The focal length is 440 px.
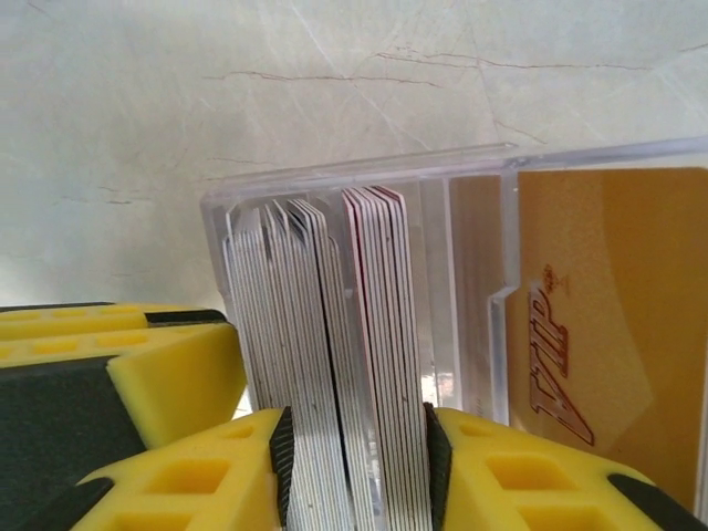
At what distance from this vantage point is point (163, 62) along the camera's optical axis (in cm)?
13.9

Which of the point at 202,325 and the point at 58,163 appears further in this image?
the point at 58,163

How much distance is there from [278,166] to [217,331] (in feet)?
0.201

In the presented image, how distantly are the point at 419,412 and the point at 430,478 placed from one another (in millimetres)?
13

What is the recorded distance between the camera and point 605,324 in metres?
0.072

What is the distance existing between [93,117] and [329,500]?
0.142 m

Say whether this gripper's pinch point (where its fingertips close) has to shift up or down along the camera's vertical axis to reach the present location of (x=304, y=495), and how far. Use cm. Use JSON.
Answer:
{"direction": "down", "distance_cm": 1.9}

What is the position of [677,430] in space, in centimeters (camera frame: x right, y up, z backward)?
(4.9, -2.4, -6.4)

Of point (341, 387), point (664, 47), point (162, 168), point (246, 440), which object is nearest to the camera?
point (246, 440)

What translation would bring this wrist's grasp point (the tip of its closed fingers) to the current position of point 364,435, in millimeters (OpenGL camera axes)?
(2, -2, -3)

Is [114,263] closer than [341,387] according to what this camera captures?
No

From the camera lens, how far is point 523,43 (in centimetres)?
12.1

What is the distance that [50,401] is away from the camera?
0.073 m

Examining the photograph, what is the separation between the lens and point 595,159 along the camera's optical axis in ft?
0.411

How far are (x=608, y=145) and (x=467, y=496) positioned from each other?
109 millimetres

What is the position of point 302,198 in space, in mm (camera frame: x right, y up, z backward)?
(-10, 15, -92)

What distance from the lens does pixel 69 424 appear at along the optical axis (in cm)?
7.5

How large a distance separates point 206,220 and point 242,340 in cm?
6.9

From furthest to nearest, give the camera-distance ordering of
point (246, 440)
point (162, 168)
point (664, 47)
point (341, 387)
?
1. point (162, 168)
2. point (664, 47)
3. point (341, 387)
4. point (246, 440)

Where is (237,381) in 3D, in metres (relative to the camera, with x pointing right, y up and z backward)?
(-0.028, -0.028, -0.108)

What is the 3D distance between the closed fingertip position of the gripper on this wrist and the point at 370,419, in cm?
0.4

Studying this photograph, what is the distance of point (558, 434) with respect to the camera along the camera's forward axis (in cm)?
8.8

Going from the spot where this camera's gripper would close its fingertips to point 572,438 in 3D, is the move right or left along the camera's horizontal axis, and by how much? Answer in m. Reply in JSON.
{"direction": "right", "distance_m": 0.042}

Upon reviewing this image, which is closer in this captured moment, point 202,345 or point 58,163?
point 202,345

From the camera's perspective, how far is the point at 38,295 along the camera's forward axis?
0.561 ft

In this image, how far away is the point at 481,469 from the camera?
6.4cm

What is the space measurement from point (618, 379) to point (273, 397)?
2.65 inches
